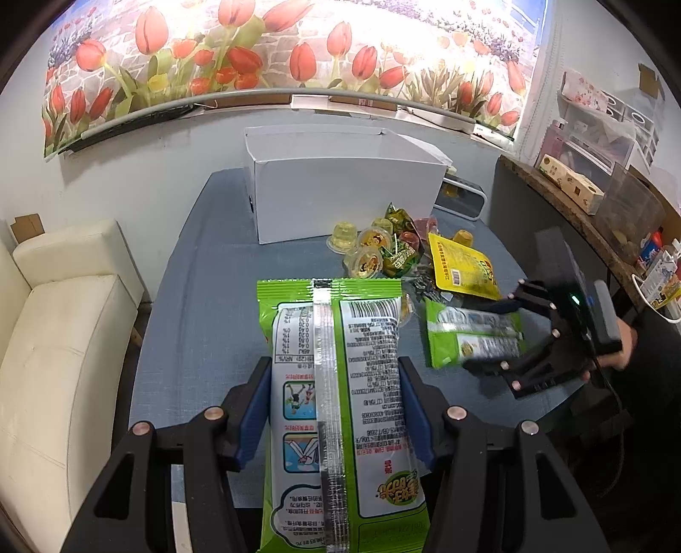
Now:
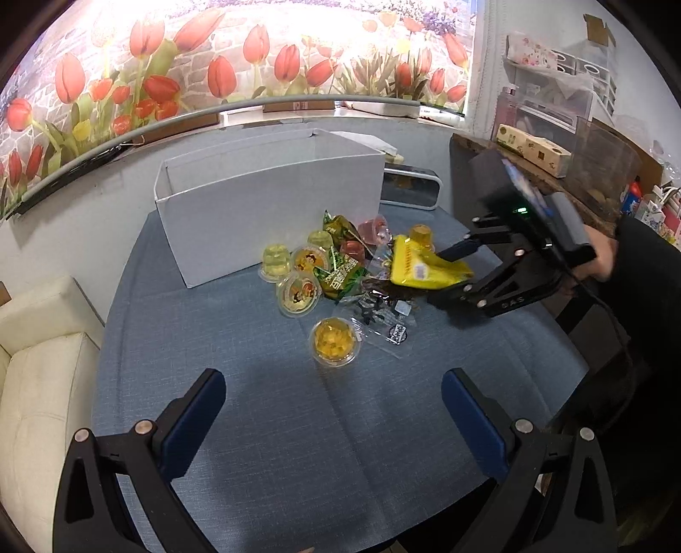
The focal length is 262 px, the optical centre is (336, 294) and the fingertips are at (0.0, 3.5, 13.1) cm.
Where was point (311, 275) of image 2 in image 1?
[377, 252]
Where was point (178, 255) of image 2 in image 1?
[259, 213]
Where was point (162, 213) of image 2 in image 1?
[258, 174]
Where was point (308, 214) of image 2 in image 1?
[376, 202]
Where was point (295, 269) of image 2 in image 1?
[361, 245]
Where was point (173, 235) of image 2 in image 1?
[260, 195]
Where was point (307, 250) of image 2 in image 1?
[375, 232]
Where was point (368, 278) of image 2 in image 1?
[421, 266]
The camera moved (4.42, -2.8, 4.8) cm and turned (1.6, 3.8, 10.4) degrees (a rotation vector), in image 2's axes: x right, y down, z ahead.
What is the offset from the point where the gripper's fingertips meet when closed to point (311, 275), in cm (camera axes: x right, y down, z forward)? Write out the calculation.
Same point in image 1: (377, 252)
Lens distortion: small
With the camera's turn undone = (377, 252) rotated by (-1.6, -3.8, -10.4) degrees = (352, 255)
Parallax in x = 352 - 311 = 41 px
Pixels from centre = 352 - 336 = 16 px
Depth = (focal length * move right - pixels from centre * move ahead) / parallax = (262 * 4.42 - 16 * 4.8) / 41 = (1158.04 - 76.8) / 41 = 1081.24 / 41 = 26.4 cm
Right of the camera = (x - centre x) * depth / focal length = (311 - 336) * 26.4 / 262 = -2.5 cm
Down from the camera = (y - centre y) * depth / focal length = (275 - 294) * 26.4 / 262 = -1.9 cm
Offset = (right, down, depth) - fingertips = (-2.5, -1.9, 26.4) - (0.0, 3.5, 13.1) = (-2.5, -5.4, 13.3) cm
Between the fingers? no
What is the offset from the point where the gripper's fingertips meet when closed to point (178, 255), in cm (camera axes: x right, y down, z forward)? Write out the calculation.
Same point in image 1: (259, 213)
Lens distortion: too large to triangulate
Depth by eye: about 24.7 cm
Right of the camera: about -17.3 cm
Down from the camera: about -4.2 cm
Offset = (right, down, depth) - fingertips = (-17.3, -4.2, 24.7) - (0.0, 3.5, 13.1) = (-17.3, -7.7, 11.6) cm
Between the fingers? no
